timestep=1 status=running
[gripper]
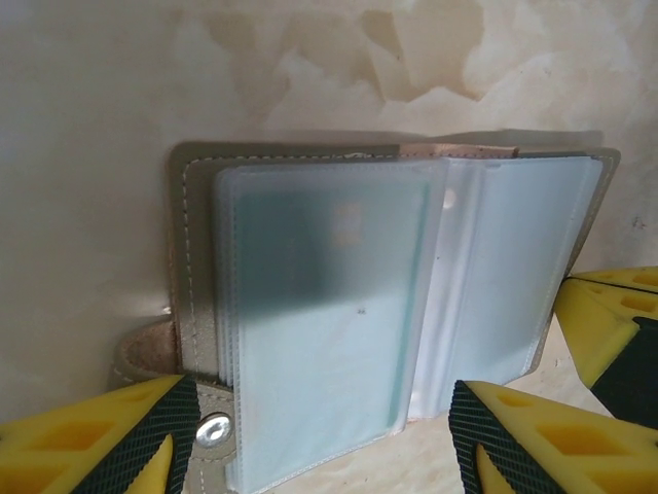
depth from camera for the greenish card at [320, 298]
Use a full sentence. Seen from the camera, the greenish card at [320, 298] lies at a depth of 0.105 m.
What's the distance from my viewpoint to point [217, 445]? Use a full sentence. The camera is separated from point [217, 445] by 0.107 m.
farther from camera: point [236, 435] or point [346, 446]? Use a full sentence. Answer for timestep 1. Between point [236, 435] and point [346, 446], the greater distance from the camera belongs to point [346, 446].
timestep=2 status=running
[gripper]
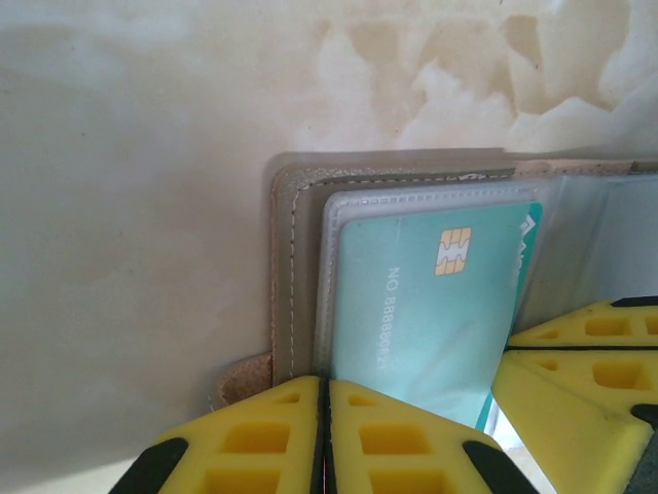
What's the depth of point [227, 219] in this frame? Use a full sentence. From where the picture was taken, point [227, 219] is about 0.075 m away.
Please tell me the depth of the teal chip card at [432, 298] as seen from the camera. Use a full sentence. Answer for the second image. The camera is separated from the teal chip card at [432, 298] by 0.092 m.
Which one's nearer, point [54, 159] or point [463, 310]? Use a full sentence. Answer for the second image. Of point [54, 159] and point [463, 310], the camera is closer to point [54, 159].
